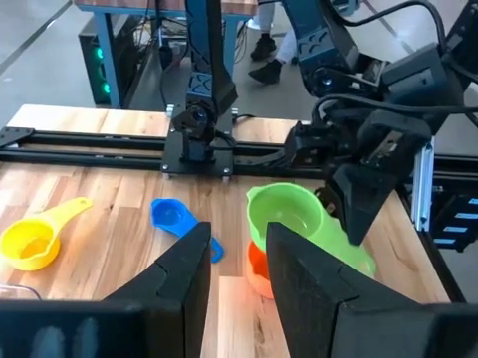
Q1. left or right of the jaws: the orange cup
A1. right

